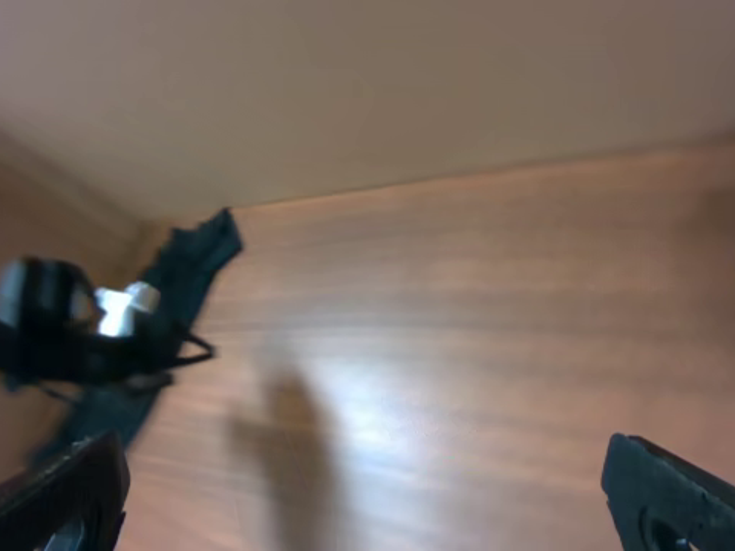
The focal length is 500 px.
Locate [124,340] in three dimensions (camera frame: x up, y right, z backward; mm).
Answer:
(-73, -272, -561)

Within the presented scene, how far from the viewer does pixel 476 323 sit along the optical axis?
57.2 centimetres

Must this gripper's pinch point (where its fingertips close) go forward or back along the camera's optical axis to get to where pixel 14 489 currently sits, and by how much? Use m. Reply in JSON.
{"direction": "back", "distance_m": 0.026}

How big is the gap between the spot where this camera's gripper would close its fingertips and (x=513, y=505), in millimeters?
432

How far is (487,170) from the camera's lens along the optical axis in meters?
0.667

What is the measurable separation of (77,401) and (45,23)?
2.040 feet

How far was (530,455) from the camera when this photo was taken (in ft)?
1.562

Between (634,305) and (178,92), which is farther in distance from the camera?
(178,92)

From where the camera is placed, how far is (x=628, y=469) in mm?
87

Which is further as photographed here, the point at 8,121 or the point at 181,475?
the point at 8,121

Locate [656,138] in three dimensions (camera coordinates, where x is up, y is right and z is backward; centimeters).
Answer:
(15.3, 32.3, -54.6)

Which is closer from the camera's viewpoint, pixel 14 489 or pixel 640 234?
pixel 14 489

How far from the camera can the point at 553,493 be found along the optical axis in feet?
1.476

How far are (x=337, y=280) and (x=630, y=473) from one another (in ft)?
2.100

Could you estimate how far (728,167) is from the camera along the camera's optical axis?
0.508 metres

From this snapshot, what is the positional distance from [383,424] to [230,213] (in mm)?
547

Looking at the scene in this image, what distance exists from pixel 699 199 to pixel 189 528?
2.363 ft

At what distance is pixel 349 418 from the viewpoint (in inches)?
23.62

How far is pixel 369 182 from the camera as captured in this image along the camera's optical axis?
0.761 metres

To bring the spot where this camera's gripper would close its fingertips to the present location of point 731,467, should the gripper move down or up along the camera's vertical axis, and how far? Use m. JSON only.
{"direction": "down", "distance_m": 0.121}

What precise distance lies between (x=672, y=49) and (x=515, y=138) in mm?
188

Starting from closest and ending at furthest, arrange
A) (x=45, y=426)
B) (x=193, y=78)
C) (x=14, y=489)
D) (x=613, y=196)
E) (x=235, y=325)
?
1. (x=14, y=489)
2. (x=613, y=196)
3. (x=193, y=78)
4. (x=235, y=325)
5. (x=45, y=426)

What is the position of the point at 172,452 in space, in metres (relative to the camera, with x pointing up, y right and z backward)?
(-0.257, -0.284, -0.724)

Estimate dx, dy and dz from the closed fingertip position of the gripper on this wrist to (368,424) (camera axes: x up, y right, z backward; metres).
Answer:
(-0.140, 0.000, -0.488)

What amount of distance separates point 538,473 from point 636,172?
352 mm

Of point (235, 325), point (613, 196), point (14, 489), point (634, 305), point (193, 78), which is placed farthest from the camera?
point (235, 325)

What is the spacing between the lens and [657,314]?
476mm
